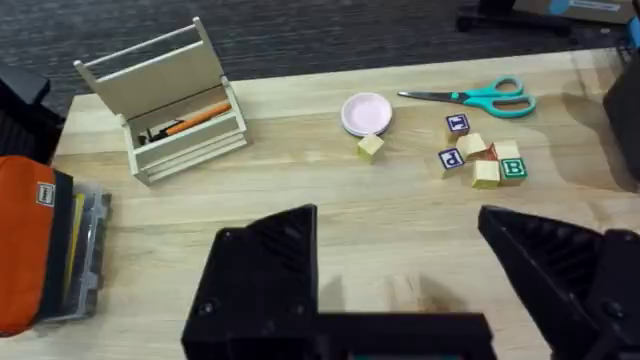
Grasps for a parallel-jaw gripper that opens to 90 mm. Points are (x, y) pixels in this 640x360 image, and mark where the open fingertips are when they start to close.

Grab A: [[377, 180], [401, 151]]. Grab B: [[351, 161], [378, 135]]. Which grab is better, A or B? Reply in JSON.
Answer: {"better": "B", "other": "misses"}

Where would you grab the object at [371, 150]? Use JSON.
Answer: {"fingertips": [[353, 157], [387, 146]]}

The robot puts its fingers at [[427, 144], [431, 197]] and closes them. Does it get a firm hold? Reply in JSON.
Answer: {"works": false, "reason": "slips"}

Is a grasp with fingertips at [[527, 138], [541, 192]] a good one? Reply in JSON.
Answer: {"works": false, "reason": "misses"}

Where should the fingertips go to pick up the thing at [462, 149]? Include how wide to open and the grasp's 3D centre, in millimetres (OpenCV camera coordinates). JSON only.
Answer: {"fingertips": [[448, 144], [459, 178]], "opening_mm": 59, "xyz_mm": [204, -34, 543]}

